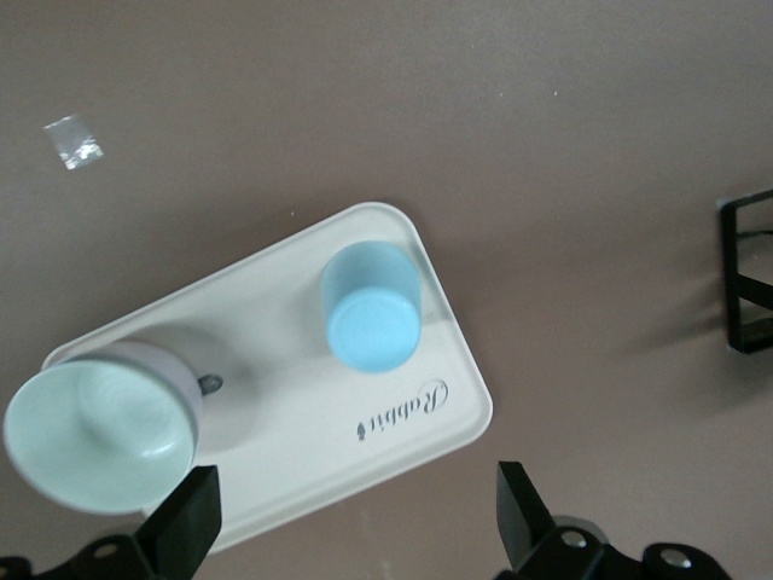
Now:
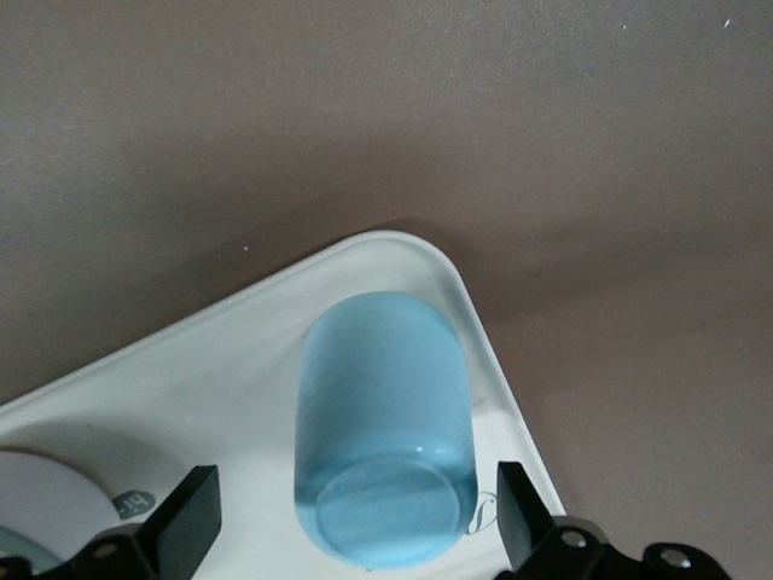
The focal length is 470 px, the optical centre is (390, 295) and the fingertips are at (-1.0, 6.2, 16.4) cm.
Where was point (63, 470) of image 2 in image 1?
[169, 355]
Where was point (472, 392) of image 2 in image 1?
[426, 305]
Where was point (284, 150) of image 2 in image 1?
[317, 157]
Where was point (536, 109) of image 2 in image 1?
[457, 136]
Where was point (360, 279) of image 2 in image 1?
[359, 233]
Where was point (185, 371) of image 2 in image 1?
[249, 291]
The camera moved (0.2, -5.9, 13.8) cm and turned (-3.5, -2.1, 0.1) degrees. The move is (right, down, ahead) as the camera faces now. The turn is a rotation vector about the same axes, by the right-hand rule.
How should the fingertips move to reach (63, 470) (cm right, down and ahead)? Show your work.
Same point in image 1: (169, 355)
Lens distortion: small
With the camera's turn undone = (169, 355) rotated by (3.5, 2.1, -0.1) degrees = (191, 326)
Disparity in y = 326 - 470 = -144 px
Pixels from centre = 326 - 295 = 31 px
Depth = (focal length × move down - pixels from centre × move ahead) / disparity = (470 × (-5.9) - 31 × 13.8) / (-144) = (-2773 - 427.8) / (-144) = -3200.8 / (-144) = 22.2 cm
Right of the camera ≈ -15.6 cm
Down from the camera ≈ 8.4 cm
Offset = (right, down, depth) - fingertips = (-15.6, 8.4, 22.2) - (-1.0, 6.2, 16.4) = (-14.6, 2.2, 5.8) cm
Would closing now pinch that exact spot? no
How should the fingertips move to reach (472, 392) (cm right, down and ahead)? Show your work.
Same point in image 1: (426, 305)
Lens distortion: small
With the camera's turn undone = (426, 305) rotated by (3.5, 2.1, -0.1) degrees = (443, 276)
Disparity in y = 276 - 392 = -116 px
Pixels from centre = 276 - 295 = -19 px
Depth = (focal length × move down - pixels from centre × move ahead) / disparity = (470 × (-5.9) - (-19) × 13.8) / (-116) = (-2773 - (-262.2)) / (-116) = -2510.8 / (-116) = 21.6 cm
Right of the camera = (x - centre x) × depth / focal length = (472 - 390) × 21.6 / 470 = 3.8 cm
Down from the camera = (y - centre y) × depth / focal length = (392 - 295) × 21.6 / 470 = 4.5 cm
Offset = (right, down, depth) - fingertips = (3.8, 4.5, 21.6) - (-1.0, 6.2, 16.4) = (4.8, -1.7, 5.2) cm
Would closing now pinch that exact spot? no
